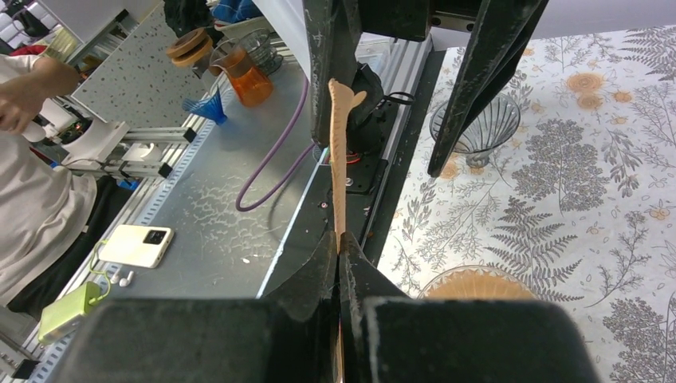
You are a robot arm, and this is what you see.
What distance separates pixel (302,284) from the camera, in cm? Reply in plain English.
=> Pixel (302,284) is at a depth of 8.7 cm.
Is it more than 120 cm from the camera to pixel (216,222)?
=> no
Need the closer of pixel (519,290) and pixel (115,71) to the camera. Reply in plain English.
=> Between pixel (519,290) and pixel (115,71), the lens is nearest to pixel (519,290).
How far off is pixel (107,45) from whoever took this picture, in cm? Reply in plain English.
=> Along the camera's viewing axis, pixel (107,45) is 194.4 cm out.
From the camera, how far is pixel (443,283), in cm? Reply in plain English.
=> Pixel (443,283) sits 31.8 cm from the camera.
dist pixel (216,222) to pixel (107,45), in cm? Reply in plain English.
=> The direct distance between pixel (216,222) and pixel (107,45) works out to 193.8 cm.
Please give distance of pixel (115,71) from pixel (519,290). [cm] Reply in plain English.
=> The straight-line distance between pixel (115,71) and pixel (519,290) is 214.6 cm.
Distance of pixel (353,209) from the lens, in cm? Reply in plain English.
=> Judging by eye, pixel (353,209) is 53.4 cm from the camera.
